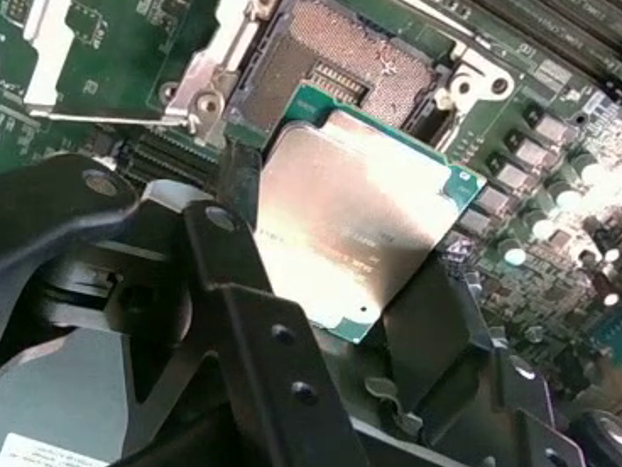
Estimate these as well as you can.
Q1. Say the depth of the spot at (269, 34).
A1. 21.3 cm

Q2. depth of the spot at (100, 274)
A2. 10.1 cm

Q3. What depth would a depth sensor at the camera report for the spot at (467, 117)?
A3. 23.4 cm

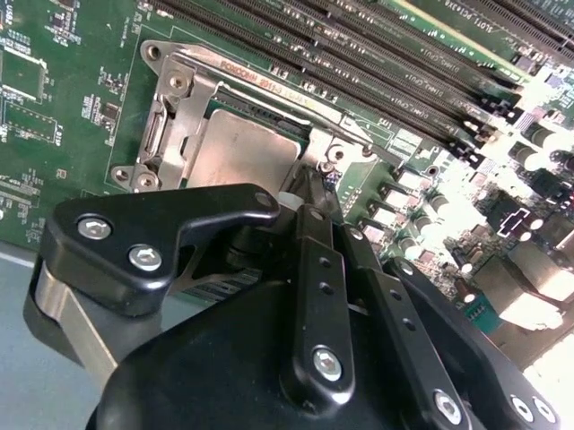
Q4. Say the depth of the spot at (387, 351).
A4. 7.7 cm

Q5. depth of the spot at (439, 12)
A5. 12.7 cm

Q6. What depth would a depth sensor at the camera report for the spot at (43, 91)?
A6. 14.1 cm

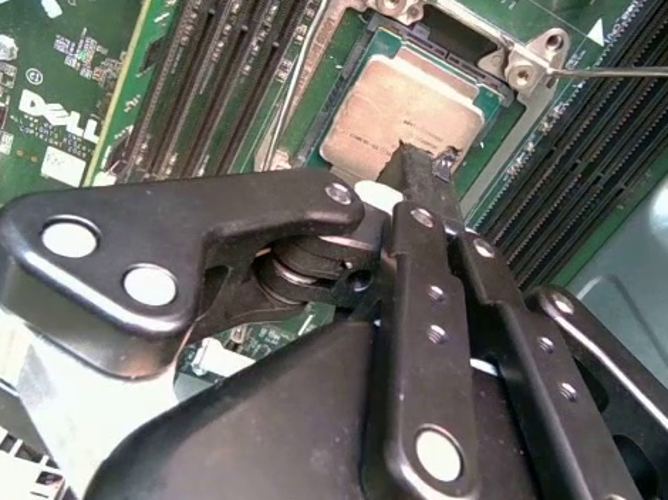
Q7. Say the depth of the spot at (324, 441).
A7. 6.6 cm

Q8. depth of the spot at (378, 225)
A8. 11.8 cm

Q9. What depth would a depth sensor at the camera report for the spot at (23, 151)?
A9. 19.5 cm

